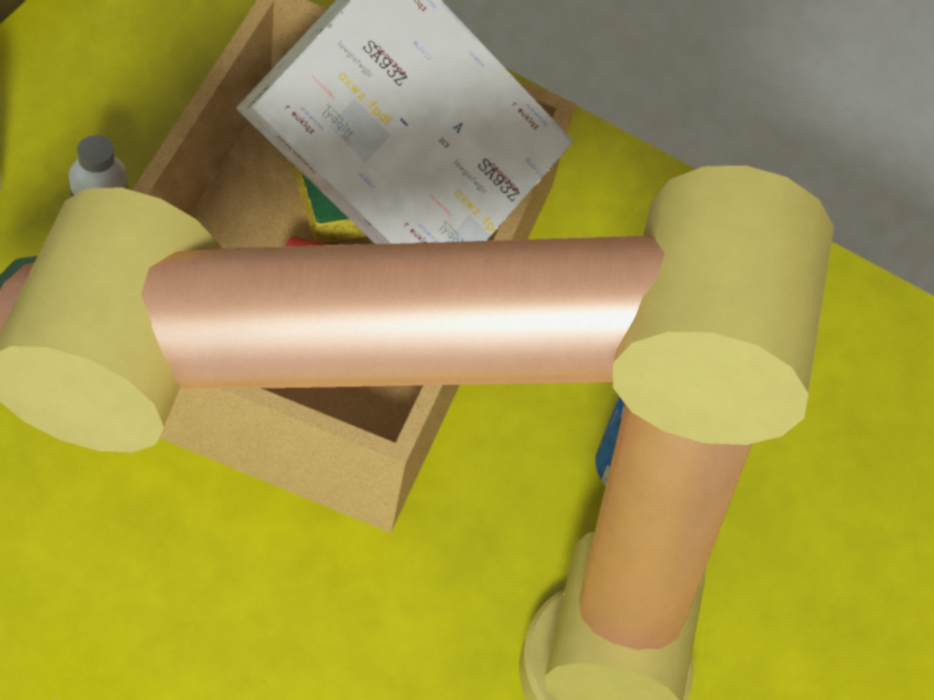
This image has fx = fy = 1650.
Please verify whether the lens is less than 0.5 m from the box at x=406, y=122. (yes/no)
No.
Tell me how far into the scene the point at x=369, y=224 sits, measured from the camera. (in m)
1.34 m.
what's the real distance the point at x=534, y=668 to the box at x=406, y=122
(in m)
0.44 m.
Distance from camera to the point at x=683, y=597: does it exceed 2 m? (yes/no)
No.
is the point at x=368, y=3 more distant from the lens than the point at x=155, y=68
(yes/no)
No.
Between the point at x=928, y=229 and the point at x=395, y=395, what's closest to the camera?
The point at x=395, y=395.
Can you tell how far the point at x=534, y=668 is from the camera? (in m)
1.27 m.
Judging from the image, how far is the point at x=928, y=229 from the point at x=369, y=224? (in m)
1.42 m.
